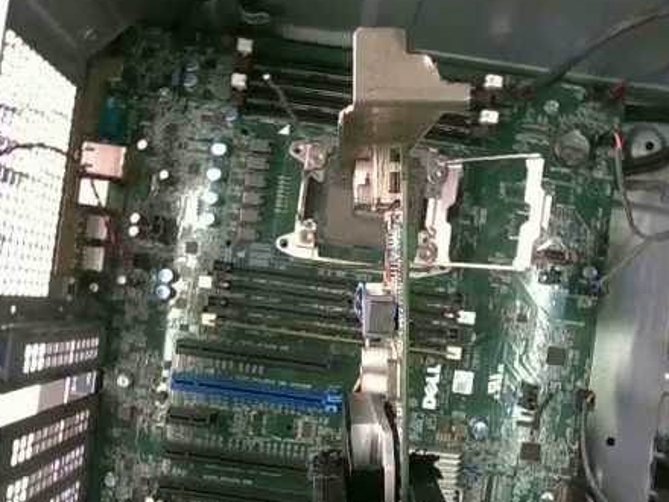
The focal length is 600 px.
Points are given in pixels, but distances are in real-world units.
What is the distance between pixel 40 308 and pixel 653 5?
0.33m

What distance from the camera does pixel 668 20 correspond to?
0.936 feet

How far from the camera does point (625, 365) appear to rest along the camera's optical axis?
36.4 cm

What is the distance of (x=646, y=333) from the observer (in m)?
0.37

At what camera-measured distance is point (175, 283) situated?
1.158 ft

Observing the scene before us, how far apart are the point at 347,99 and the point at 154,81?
0.378ft

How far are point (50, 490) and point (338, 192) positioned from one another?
22.2 cm

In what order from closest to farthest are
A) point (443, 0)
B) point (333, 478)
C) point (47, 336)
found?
point (333, 478) < point (47, 336) < point (443, 0)

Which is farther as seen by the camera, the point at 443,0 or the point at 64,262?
the point at 64,262

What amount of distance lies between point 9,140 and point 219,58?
0.454 ft

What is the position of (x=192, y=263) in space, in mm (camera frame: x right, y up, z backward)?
(-83, -8, -354)

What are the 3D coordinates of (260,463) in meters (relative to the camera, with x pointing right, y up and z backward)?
(-0.042, -0.122, -0.336)

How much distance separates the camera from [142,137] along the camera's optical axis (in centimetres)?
36.0

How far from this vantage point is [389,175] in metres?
0.15

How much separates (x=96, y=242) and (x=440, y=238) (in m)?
0.20

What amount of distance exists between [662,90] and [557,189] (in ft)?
0.28

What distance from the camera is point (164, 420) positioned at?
340 mm

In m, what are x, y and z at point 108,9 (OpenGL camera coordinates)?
(-0.108, 0.115, -0.296)

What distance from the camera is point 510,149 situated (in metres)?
0.36

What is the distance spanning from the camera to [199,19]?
353 millimetres

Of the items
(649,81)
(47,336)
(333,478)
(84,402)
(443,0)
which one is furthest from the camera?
(649,81)

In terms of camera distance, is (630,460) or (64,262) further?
(630,460)

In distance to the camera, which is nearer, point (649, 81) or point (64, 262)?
point (64, 262)
